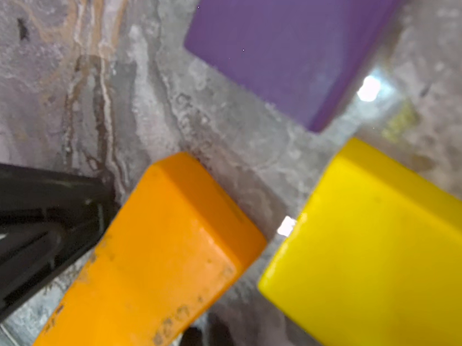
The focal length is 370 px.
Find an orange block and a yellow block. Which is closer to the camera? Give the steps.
Orange block: pixel (180, 242), depth: about 7.9 cm
Yellow block: pixel (428, 295), depth: about 5.6 cm
Comparison: 5.6 < 7.9
Answer: yellow block
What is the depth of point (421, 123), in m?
0.065
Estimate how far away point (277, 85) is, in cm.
6.1
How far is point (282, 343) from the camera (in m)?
0.088
